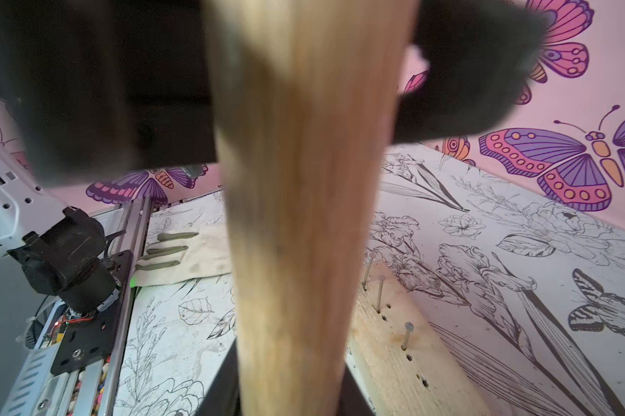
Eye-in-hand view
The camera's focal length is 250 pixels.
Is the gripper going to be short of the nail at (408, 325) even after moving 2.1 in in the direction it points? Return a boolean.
True
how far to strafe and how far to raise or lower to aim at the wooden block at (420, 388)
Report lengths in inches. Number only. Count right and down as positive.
[4.8, 5.8]
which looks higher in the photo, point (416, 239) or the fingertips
Point (416, 239)
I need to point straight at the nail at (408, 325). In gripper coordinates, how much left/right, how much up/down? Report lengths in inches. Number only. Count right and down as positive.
[5.2, 5.4]
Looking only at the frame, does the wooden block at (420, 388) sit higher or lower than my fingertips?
Lower
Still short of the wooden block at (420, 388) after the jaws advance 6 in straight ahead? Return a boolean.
False
